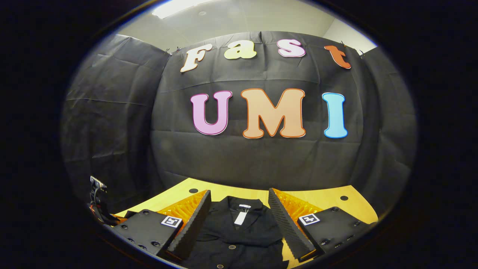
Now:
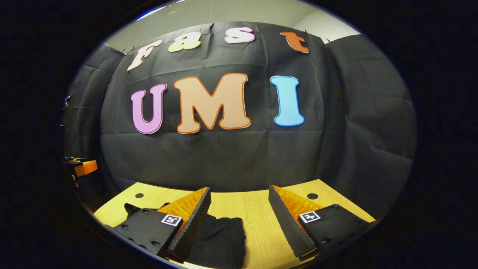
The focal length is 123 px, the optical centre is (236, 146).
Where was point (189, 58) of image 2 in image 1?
[249, 68]
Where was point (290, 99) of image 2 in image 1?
[338, 114]
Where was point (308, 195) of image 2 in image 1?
[341, 197]
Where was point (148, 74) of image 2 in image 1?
[208, 79]
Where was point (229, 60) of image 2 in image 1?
[288, 75]
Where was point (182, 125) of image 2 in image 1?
[247, 130]
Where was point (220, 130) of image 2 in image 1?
[279, 138]
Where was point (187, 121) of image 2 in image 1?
[253, 128]
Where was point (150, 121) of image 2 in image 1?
[214, 124]
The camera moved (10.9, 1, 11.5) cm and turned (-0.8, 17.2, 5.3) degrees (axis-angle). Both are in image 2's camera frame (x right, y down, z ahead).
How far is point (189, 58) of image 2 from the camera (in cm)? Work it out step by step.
Match in image 1: (249, 68)
Lens distortion: too large to triangulate
Depth: about 48.5 cm
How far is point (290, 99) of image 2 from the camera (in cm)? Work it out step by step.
Match in image 1: (338, 114)
Lens distortion: too large to triangulate
Depth: about 53.6 cm
